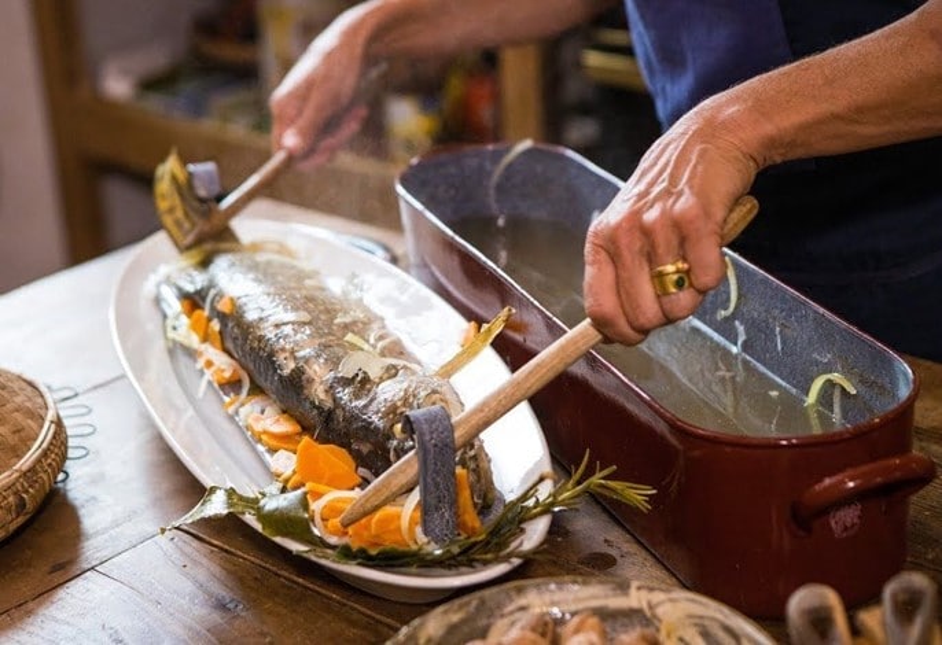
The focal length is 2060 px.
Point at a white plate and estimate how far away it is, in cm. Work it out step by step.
Location: (234, 446)
Edge pixels: (114, 298), (547, 516)
Apparent size = sqrt((547 - 114)^2 + (516 - 298)^2) = 485 px
Physical size: about 34.5 cm
Depth = focal length * physical size / apparent size = 2060 * 34.5 / 485 = 146.5 cm
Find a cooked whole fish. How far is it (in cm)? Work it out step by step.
Location: (323, 357)
Edge pixels: (202, 264), (493, 491)
Apparent size = sqrt((493 - 202)^2 + (491 - 264)^2) = 369 px
Physical size: about 25.2 cm
Depth = focal length * physical size / apparent size = 2060 * 25.2 / 369 = 140.7 cm
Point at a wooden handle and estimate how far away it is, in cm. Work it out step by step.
Location: (514, 393)
Edge pixels: (341, 524), (757, 203)
Apparent size = sqrt((757 - 341)^2 + (524 - 203)^2) = 525 px
Physical size: about 31.2 cm
Depth = focal length * physical size / apparent size = 2060 * 31.2 / 525 = 122.4 cm
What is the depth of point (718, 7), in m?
1.55
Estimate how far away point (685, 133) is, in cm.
126.9
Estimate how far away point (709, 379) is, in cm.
140.7
